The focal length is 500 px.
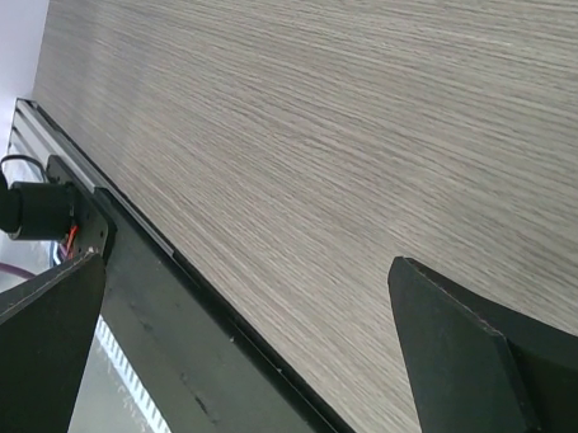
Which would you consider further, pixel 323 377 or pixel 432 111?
pixel 323 377

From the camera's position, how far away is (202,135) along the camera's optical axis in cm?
36.9

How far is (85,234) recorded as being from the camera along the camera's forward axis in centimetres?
49.5

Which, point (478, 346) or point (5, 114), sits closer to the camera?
point (478, 346)

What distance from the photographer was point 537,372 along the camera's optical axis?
75 mm

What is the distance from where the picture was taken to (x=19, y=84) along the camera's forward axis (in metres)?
0.715

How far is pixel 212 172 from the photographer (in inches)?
14.12

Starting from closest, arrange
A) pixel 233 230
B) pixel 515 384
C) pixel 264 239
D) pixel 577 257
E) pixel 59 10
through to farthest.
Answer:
pixel 515 384 < pixel 577 257 < pixel 264 239 < pixel 233 230 < pixel 59 10

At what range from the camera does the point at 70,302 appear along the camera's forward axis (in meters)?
0.118

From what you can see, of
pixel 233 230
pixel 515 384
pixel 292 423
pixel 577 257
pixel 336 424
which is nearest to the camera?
pixel 515 384

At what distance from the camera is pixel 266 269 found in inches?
12.38

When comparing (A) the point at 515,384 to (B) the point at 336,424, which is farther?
(B) the point at 336,424

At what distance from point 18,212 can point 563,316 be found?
1.488ft

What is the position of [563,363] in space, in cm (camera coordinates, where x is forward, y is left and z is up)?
(7.1, -3.7, -2.0)

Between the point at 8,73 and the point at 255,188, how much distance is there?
57.6 centimetres

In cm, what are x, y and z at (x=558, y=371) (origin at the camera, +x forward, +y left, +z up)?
(7.0, -3.6, -2.1)

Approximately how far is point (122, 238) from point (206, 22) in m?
0.210

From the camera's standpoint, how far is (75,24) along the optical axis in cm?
57.0

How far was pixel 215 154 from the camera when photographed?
356mm

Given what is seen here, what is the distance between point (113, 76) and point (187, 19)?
0.457 ft

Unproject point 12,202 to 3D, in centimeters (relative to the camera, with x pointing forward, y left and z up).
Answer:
(45.5, 26.5, 1.3)

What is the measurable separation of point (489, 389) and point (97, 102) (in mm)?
511

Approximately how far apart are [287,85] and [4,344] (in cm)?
24.6
